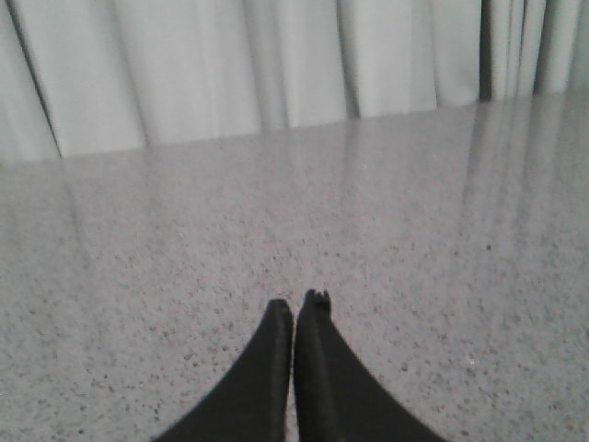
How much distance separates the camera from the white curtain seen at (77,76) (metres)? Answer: about 0.534 m
